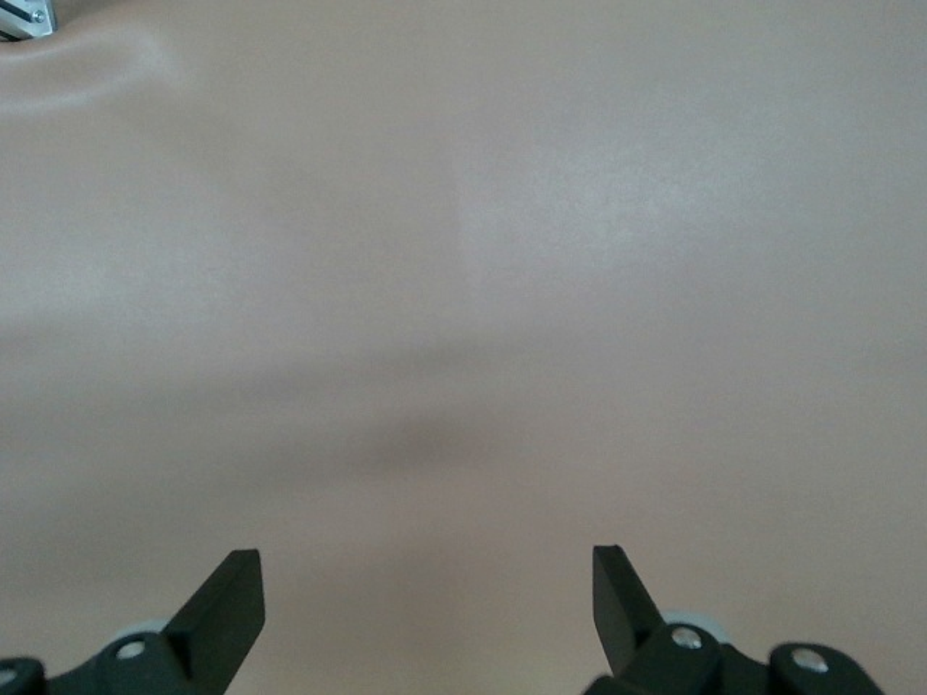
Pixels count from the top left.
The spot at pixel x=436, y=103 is 0.0cm above the tabletop.
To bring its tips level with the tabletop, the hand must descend 46.5cm.
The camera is 61.7cm above the tabletop.
